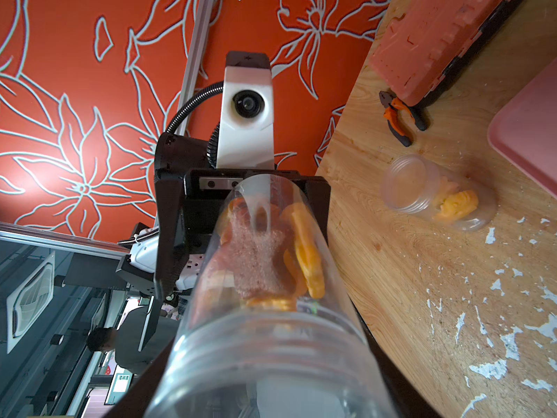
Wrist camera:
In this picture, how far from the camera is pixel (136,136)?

62.1 cm

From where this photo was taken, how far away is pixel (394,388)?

6.5 cm

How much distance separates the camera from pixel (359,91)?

61.8 cm

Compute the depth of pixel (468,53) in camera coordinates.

35.3 cm

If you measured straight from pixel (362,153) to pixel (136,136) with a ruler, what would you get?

59.0 cm

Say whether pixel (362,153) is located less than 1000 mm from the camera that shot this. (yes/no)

yes

